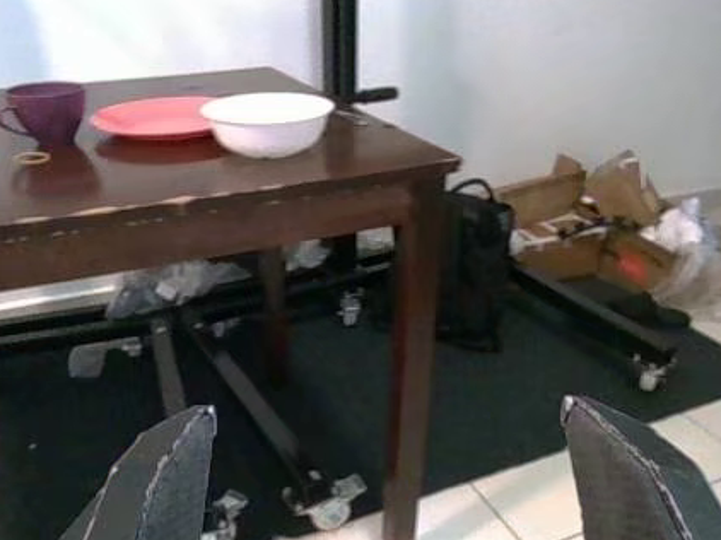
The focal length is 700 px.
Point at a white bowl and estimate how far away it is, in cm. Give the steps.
Position in the image: (241, 130)
Opposite edges: (212, 125), (325, 125)
Apparent size = 325 - 212 = 113 px
Actual size ≈ 12.0 cm
Depth = focal length * actual size / apparent size = 700 * 12.0 / 113 = 74.3 cm
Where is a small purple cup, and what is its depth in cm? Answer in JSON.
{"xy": [46, 110], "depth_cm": 77.0}
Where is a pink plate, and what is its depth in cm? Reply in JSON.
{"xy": [158, 118], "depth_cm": 88.1}
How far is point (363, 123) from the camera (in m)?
0.85
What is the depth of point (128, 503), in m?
0.08
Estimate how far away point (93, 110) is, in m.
0.93
